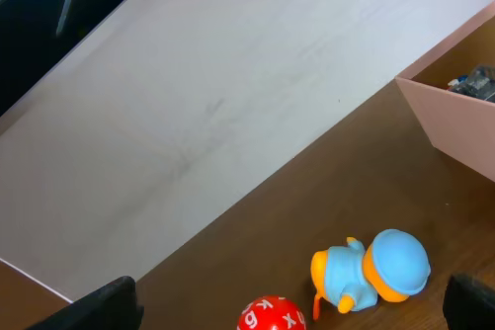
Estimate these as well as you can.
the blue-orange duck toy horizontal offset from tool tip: 54 mm right
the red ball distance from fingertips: 192 mm
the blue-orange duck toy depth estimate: 276 mm
